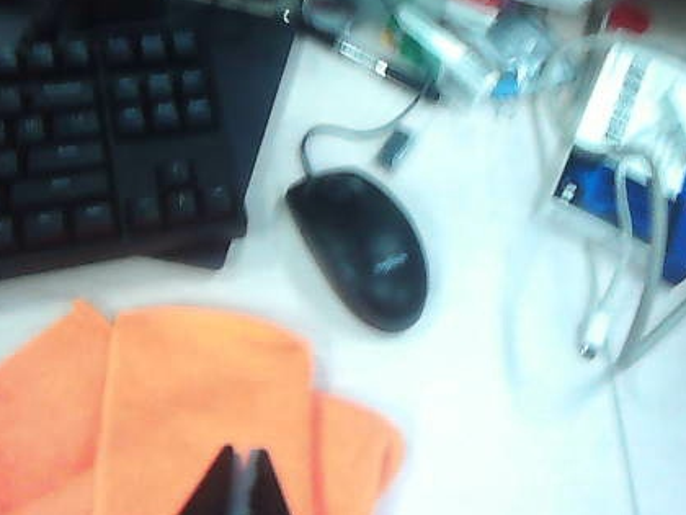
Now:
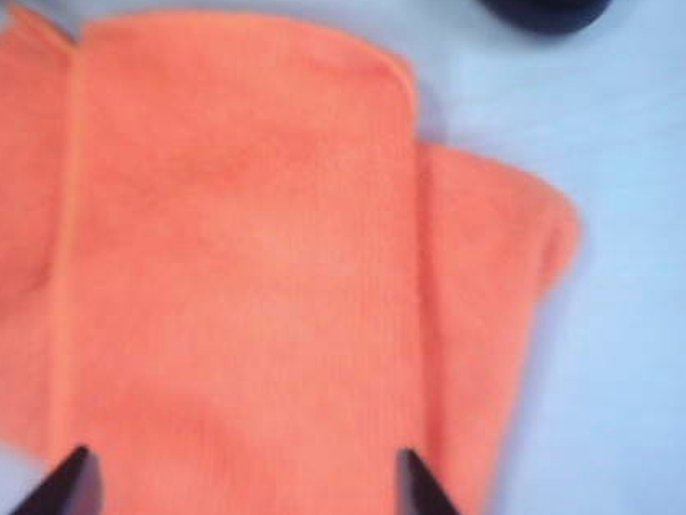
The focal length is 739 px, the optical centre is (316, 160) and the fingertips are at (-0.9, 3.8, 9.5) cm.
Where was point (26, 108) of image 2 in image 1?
[79, 363]
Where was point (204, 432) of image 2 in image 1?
out of view
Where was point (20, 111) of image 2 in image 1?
[75, 364]
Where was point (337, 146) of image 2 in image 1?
[266, 390]
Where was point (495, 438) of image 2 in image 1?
out of view
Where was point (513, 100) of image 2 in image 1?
[368, 369]
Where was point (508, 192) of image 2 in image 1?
[364, 421]
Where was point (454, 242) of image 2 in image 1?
[332, 451]
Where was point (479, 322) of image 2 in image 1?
[346, 501]
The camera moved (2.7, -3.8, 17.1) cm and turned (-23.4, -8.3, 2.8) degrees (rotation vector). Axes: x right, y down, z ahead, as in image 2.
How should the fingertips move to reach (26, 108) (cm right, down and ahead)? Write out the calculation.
Match in image 1: (79, 363)
Lens distortion: small
With the camera's turn undone = (79, 363) rotated by (23.4, 8.3, -2.8) degrees = (201, 62)
Shift in x = 201 − 26 = 175 px
Pixels from centre = 201 − 316 = -115 px
Depth = (focal length × move right − pixels from centre × move ahead) / shift = (739 × 2.7 − (-115) × 17.1) / 175 = (1995.3 − (-1966.5)) / 175 = 3961.8 / 175 = 22.6 cm
Right of the camera = (x − centre x) × depth / focal length = (26 − 316) × 22.6 / 739 = -8.9 cm
Down from the camera = (y − centre y) × depth / focal length = (108 − 160) × 22.6 / 739 = -1.6 cm
Offset = (right, down, depth) − fingertips = (-8.9, -1.6, 22.6) − (-0.9, 3.8, 9.5) = (-8.0, -5.4, 13.1) cm
Between the fingers? no
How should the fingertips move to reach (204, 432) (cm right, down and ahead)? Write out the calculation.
Match in image 1: out of view, so can't triangulate
Depth by eye ≈ 19.5 cm
Right of the camera = (x − centre x) × depth / focal length = (204 − 316) × 19.5 / 739 = -3.0 cm
Down from the camera = (y − centre y) × depth / focal length = (432 − 160) × 19.5 / 739 = 7.2 cm
Offset = (right, down, depth) − fingertips = (-3.0, 7.2, 19.5) − (-0.9, 3.8, 9.5) = (-2.1, 3.4, 10.0) cm
Between the fingers? no
